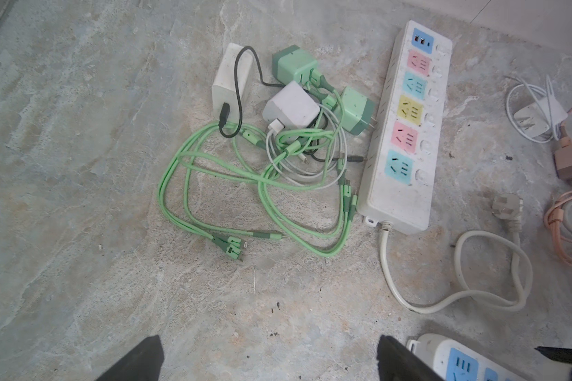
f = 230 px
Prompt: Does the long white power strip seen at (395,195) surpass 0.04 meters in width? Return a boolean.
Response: True

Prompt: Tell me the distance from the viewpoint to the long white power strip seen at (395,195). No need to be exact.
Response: Around 10 inches

